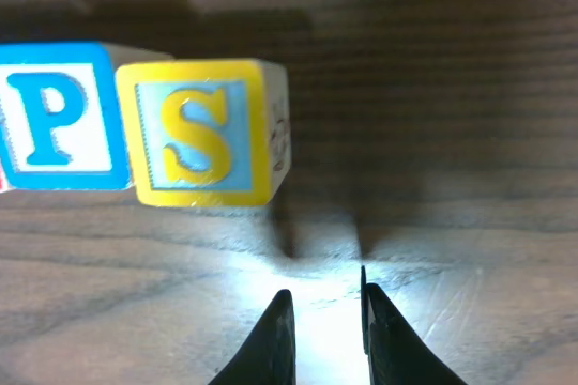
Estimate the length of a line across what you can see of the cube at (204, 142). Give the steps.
Physical size ~ 3.0 cm
Endpoints: (201, 60), (207, 205)
Size in pixels = sqrt((207 - 201)**2 + (205 - 60)**2) = 145 px
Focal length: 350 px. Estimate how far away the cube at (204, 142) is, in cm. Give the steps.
Distance from the camera = focal length * physical size / size in pixels = 350 * 3.0 / 145 = 7.2 cm
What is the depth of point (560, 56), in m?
0.089
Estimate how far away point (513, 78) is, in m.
0.092
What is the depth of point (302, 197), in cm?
10.6
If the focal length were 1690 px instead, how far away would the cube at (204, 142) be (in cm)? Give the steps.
Distance from the camera = focal length * physical size / size in pixels = 1690 * 3.0 / 145 = 35.0 cm
